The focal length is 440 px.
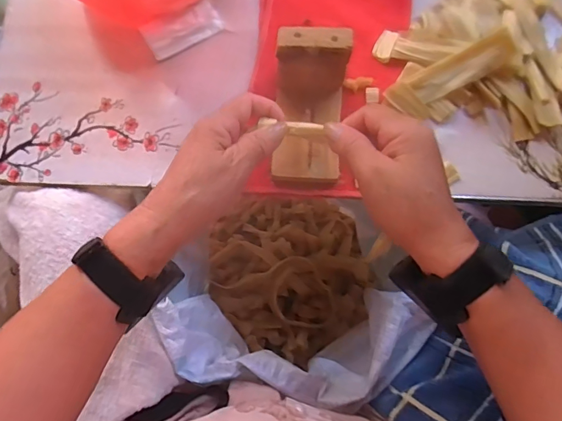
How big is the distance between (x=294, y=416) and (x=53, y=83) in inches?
15.27

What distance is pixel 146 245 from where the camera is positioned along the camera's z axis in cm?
29.0

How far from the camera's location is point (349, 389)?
438mm

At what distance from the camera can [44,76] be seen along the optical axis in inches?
17.30

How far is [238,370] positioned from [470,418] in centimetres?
21.1

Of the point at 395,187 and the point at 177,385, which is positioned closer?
the point at 395,187

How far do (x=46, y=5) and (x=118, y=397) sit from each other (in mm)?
393

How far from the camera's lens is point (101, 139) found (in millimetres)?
426

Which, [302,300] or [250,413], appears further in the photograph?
[302,300]

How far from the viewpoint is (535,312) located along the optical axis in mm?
274

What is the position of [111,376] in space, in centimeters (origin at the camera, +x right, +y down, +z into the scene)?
(-15.4, 15.0, 39.2)

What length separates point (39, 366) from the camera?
26.7 cm

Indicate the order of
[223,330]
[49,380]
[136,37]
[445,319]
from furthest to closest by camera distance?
[223,330] > [136,37] > [445,319] > [49,380]

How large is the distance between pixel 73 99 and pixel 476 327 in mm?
412

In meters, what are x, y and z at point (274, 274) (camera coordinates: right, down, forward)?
(-0.009, 0.087, 0.598)

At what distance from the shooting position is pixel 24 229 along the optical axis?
40.8 cm

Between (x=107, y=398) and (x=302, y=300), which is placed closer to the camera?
(x=107, y=398)

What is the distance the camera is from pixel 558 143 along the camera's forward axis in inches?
16.25

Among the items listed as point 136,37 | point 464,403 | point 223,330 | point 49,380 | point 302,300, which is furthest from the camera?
point 302,300

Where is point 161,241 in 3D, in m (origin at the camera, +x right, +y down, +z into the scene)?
(-0.081, 0.021, 0.296)

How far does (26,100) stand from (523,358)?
19.01 inches

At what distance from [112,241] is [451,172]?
0.962 ft

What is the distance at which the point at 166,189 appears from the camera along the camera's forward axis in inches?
11.93
